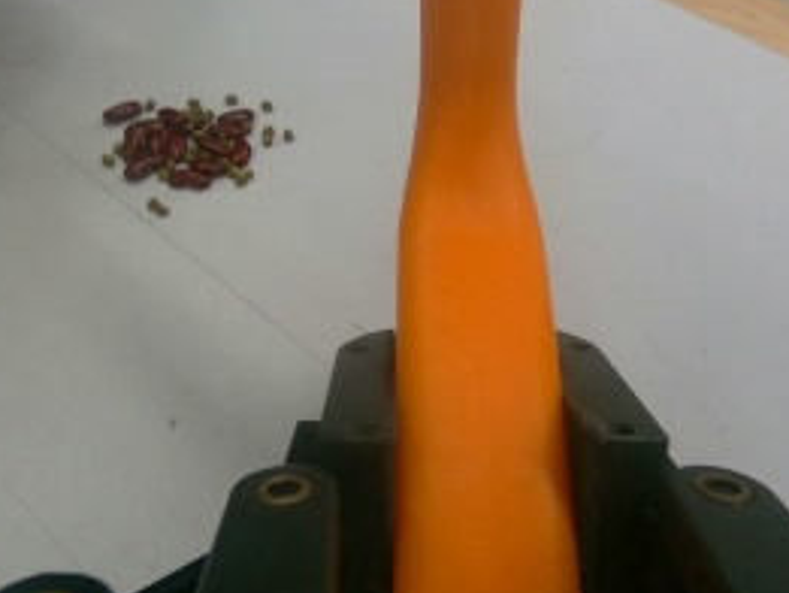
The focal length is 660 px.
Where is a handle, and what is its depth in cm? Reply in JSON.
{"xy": [476, 288], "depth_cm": 9.7}
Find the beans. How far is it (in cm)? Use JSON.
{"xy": [185, 140], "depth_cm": 26.8}
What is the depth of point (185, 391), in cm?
20.8
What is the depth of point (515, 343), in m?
0.092
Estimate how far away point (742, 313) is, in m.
0.242
